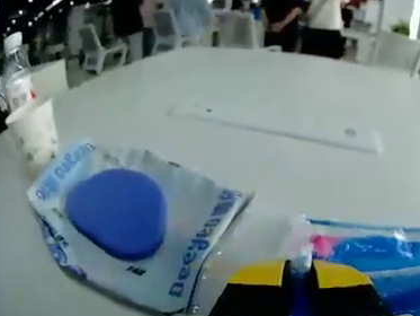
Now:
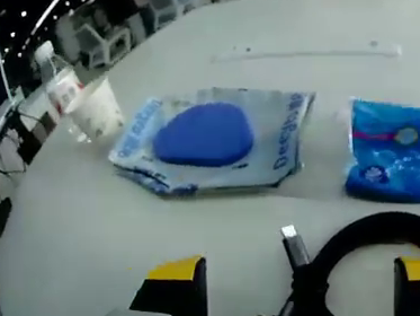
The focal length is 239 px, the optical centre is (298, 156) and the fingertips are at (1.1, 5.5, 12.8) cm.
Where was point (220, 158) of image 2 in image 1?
[119, 249]
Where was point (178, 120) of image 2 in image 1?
[98, 179]
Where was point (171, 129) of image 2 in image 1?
[88, 188]
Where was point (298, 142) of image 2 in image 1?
[202, 271]
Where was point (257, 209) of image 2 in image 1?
out of view
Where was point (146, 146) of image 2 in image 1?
[62, 196]
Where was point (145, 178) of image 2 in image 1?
[49, 236]
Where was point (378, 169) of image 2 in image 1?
out of view
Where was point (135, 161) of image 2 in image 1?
[46, 210]
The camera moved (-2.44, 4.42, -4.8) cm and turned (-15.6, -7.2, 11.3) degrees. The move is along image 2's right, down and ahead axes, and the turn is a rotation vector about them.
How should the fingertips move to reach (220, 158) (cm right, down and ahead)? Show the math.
Match in image 1: (119, 249)
Lens distortion: too large to triangulate
Estimated depth ~ 18.6 cm
Right of the camera ~ -6.3 cm
Down from the camera ~ 0.1 cm
Offset = (right, down, depth) - fingertips = (-6.3, 0.1, 18.6) - (1.1, 5.5, 12.8) = (-7.4, -5.4, 5.8) cm
Is that point where the fingertips would close? no
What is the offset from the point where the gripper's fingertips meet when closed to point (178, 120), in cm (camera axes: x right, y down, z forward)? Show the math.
Match in image 1: (98, 179)
Lens distortion: too large to triangulate
Estimated depth ~ 22.4 cm
Right of the camera ~ -12.5 cm
Down from the camera ~ -3.8 cm
Offset = (right, down, depth) - fingertips = (-12.5, -3.8, 22.4) - (1.1, 5.5, 12.8) = (-13.6, -9.3, 9.6) cm
Is that point where the fingertips would close? no
